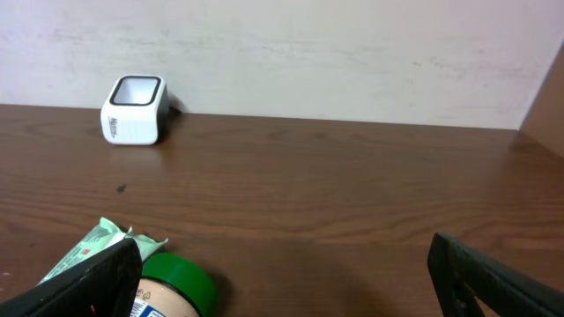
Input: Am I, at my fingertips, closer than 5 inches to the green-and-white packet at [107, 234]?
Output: no
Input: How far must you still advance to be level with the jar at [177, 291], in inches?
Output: 3 inches
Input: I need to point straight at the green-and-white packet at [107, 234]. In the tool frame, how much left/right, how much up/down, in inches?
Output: left by 7 inches, then down by 4 inches
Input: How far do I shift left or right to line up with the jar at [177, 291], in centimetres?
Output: left by 7 centimetres
